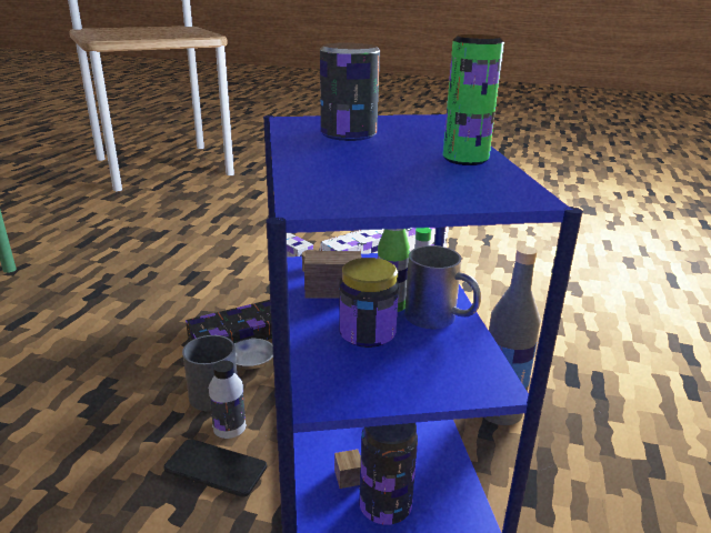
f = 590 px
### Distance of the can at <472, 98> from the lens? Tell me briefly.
The camera sees the can at <472, 98> at a depth of 24.7in.

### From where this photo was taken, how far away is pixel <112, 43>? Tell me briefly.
The depth of pixel <112, 43> is 68.6in.

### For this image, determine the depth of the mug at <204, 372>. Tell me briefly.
The estimated depth of the mug at <204, 372> from the camera is 37.4in.

